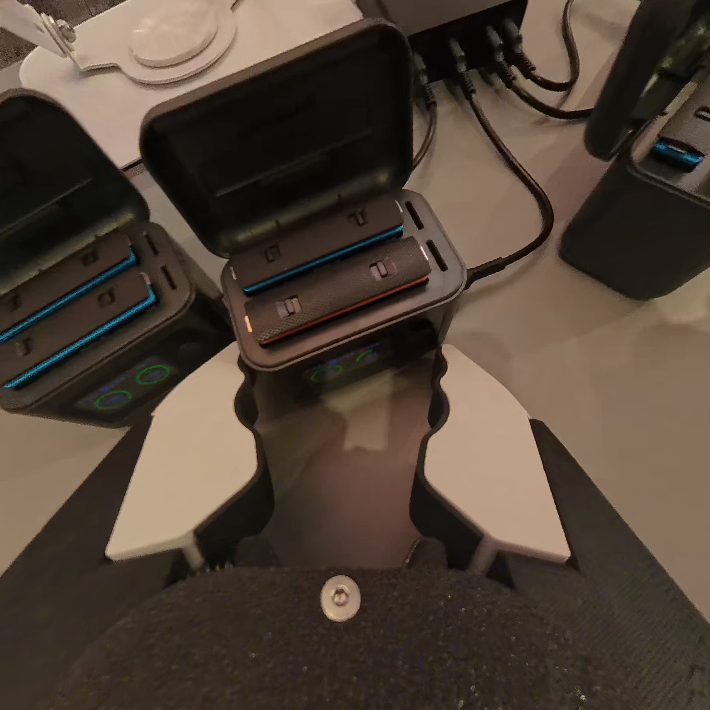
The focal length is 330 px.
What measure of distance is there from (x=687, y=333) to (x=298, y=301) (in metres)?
0.157

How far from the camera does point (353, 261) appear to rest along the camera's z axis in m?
0.104

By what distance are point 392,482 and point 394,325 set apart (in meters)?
0.067

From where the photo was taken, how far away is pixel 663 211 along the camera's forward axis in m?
0.112

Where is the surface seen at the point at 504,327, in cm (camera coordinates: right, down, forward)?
(6.6, -1.1, 14.9)

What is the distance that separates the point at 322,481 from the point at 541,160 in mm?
190

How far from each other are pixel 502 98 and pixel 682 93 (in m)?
0.097

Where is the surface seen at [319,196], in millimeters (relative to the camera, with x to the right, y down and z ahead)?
(-12, -52, 113)

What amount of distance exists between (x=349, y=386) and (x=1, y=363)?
12.1 centimetres

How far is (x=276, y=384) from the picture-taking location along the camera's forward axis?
0.497ft

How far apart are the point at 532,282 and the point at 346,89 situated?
0.111 m

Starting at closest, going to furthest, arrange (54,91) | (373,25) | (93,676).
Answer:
(93,676) < (373,25) < (54,91)

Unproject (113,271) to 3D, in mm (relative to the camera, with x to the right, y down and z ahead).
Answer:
(-85, -29, 116)

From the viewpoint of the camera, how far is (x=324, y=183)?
0.364 feet

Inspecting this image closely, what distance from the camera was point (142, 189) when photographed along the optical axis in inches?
7.99

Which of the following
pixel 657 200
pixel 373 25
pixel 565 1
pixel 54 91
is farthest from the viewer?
pixel 54 91

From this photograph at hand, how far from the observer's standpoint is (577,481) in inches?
2.84

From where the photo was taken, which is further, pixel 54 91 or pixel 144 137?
pixel 54 91

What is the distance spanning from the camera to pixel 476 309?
0.504ft

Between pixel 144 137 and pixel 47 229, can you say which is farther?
pixel 47 229

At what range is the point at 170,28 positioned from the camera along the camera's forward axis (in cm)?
23.4

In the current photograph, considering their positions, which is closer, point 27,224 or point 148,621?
point 148,621

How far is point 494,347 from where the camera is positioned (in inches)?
5.78
